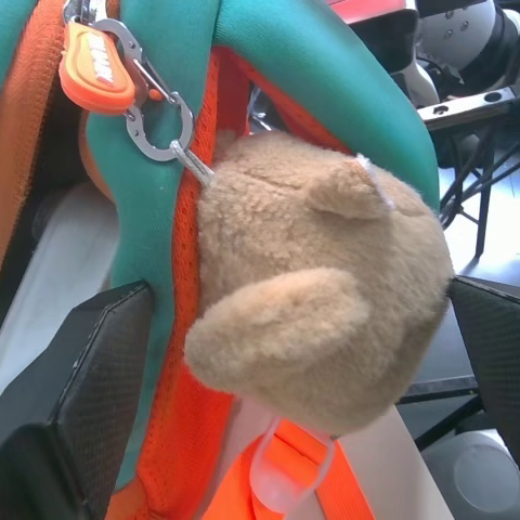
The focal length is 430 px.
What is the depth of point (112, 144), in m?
0.093
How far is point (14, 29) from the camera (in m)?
0.091
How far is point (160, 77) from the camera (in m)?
0.092
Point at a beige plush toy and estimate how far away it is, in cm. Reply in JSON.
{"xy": [327, 265], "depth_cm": 8.6}
